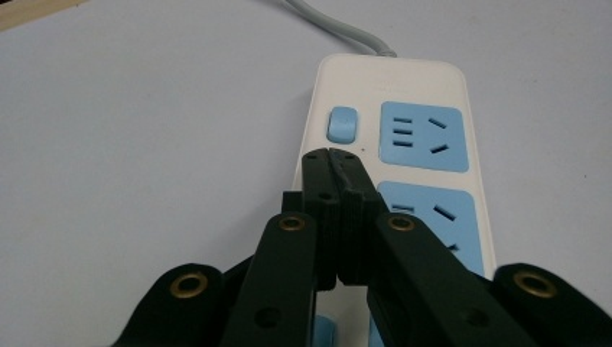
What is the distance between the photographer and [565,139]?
163mm

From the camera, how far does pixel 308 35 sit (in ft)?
0.712

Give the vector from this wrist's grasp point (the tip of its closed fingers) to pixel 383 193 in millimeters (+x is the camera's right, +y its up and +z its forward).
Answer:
(18, -5, 3)

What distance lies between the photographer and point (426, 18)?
225mm

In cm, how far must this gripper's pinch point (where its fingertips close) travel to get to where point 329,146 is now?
2.1

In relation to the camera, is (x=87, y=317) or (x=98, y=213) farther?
(x=98, y=213)

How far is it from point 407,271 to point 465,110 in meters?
0.103

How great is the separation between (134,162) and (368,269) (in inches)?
5.42

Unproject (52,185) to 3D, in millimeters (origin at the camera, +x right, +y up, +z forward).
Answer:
(-128, -6, 156)

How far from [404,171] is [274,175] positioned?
6.4cm

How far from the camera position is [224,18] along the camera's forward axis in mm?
231

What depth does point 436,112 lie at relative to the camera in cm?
13.6

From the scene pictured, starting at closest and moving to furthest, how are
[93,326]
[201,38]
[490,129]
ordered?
[93,326] < [490,129] < [201,38]

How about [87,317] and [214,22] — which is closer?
[87,317]

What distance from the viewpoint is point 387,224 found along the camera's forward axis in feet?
0.240

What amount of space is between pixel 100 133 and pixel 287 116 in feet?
0.345

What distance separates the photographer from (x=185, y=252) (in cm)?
13.6

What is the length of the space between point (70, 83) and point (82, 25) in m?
0.065

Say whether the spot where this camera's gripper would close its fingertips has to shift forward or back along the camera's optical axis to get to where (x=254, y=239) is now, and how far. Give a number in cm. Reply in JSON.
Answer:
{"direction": "forward", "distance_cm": 2.7}

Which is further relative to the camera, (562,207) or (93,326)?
(562,207)

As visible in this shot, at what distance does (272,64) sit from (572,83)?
0.182 meters

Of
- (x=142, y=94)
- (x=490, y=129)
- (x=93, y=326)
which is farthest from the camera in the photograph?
(x=142, y=94)

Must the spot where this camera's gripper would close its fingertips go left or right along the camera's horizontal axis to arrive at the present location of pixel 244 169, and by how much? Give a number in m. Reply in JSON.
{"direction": "left", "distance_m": 0.041}

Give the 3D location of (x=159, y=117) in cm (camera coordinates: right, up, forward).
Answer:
(-8.4, 3.2, 17.9)

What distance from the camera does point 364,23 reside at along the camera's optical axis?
22.2 cm

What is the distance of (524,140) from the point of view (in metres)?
0.163

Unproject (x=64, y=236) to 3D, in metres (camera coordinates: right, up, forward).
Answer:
(-0.110, -0.028, 0.141)
